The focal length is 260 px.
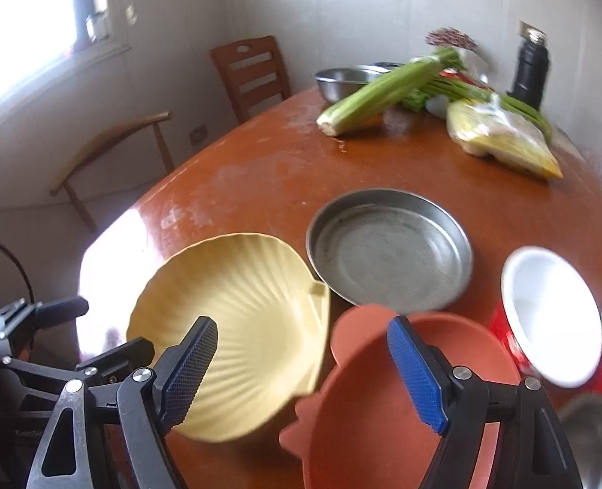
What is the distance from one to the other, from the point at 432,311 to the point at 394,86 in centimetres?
36.4

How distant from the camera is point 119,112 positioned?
2.362 feet

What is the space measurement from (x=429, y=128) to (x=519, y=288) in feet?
1.15

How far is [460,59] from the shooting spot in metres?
0.41

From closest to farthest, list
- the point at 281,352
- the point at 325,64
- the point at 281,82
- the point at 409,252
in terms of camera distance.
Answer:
the point at 281,352, the point at 409,252, the point at 325,64, the point at 281,82

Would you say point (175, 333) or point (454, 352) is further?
point (175, 333)

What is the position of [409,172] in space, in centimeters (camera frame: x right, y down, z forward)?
(13.7, -9.1, 30.5)

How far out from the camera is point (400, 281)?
19.9 cm

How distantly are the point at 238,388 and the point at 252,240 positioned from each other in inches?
4.37

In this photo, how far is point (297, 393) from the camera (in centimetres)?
12.4

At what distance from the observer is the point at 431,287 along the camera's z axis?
0.624 ft

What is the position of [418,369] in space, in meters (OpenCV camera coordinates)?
(0.041, 0.043, 0.078)

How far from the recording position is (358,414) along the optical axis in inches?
5.03

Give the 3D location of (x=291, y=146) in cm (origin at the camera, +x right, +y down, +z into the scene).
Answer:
(-1.5, -14.3, 36.7)

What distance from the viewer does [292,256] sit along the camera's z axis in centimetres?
19.0

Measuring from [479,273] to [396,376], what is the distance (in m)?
0.13

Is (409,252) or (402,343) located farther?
(409,252)

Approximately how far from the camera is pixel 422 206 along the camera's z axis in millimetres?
235

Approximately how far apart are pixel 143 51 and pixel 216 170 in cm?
88.1

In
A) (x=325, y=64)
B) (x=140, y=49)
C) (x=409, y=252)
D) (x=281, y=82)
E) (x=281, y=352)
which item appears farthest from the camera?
(x=281, y=82)

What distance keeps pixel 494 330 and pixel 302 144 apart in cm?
33.2

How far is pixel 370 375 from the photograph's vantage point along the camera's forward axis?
0.454 ft

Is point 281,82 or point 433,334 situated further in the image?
point 281,82
